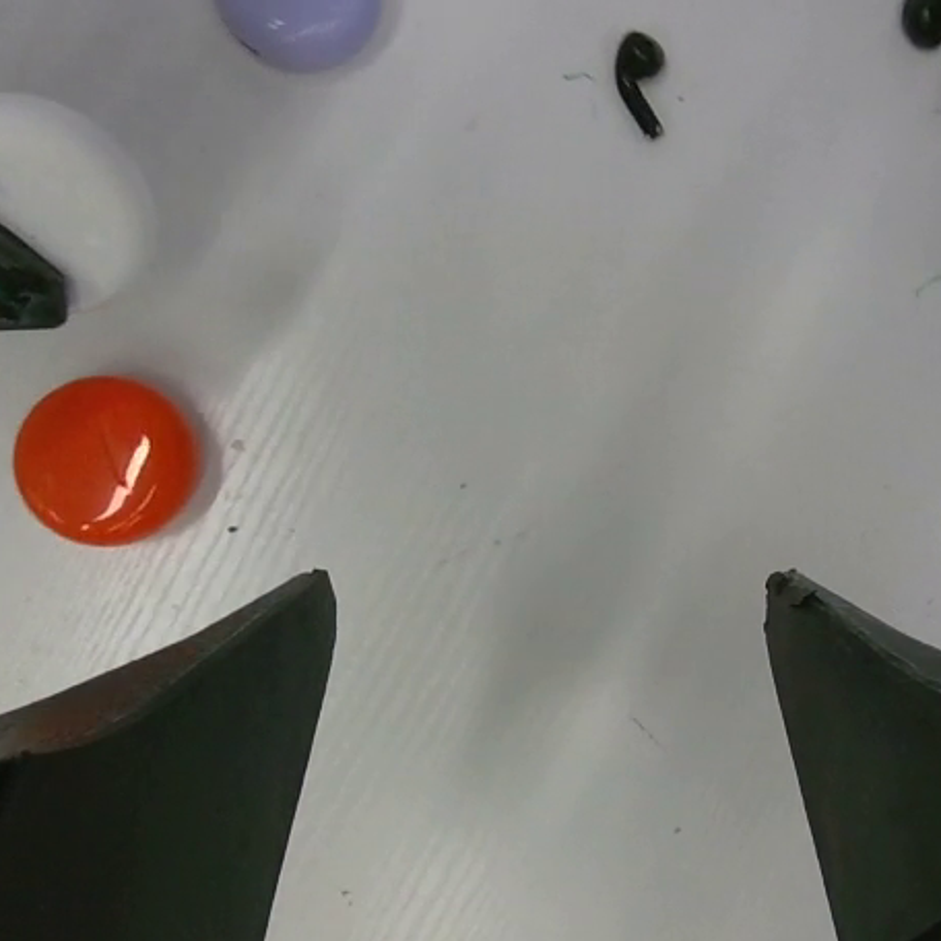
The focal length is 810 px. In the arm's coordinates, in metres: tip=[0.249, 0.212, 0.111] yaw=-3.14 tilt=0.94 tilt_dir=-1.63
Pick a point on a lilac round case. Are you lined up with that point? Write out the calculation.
Lilac round case: pixel (296, 36)
Going straight down, the gripper lands at: (523, 569)
Error right in the picture ≈ -0.069 m
Error up in the picture ≈ 0.156 m
Picture right, in the arm's axes = (cos(yaw), sin(yaw)) = (cos(-3.14), sin(-3.14)) = (-1.000, -0.002)
Picture up, in the arm's axes = (-sin(yaw), cos(yaw)) = (0.002, -1.000)
Move = error right × picture right + error up × picture up = -0.069 × (-1.000, -0.002) + 0.156 × (0.002, -1.000) = (0.069, -0.156) m
Target = tip + move = (0.249, 0.212) + (0.069, -0.156) = (0.318, 0.056) m
Distance to move = √(0.069² + (-0.156)²) = 0.171 m
Lined up (within 0.02 m)? 0.171 ≥ 0.02, so no
